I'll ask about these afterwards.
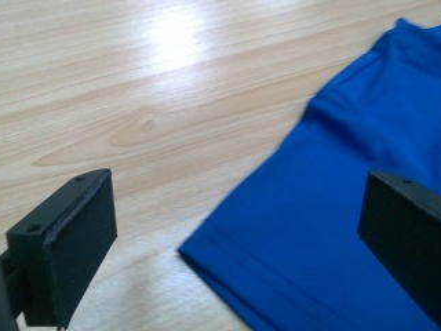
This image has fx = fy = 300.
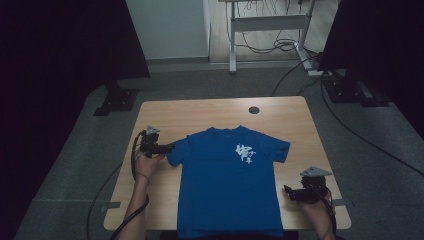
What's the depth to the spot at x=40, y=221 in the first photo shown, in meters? 0.064
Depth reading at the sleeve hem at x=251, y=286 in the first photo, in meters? 0.126
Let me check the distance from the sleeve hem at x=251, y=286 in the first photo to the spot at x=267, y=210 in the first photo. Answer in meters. 0.036
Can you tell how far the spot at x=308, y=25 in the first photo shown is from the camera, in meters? 0.230
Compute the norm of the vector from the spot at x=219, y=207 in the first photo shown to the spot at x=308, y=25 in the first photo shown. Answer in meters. 0.168
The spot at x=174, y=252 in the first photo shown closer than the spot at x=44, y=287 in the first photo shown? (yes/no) no
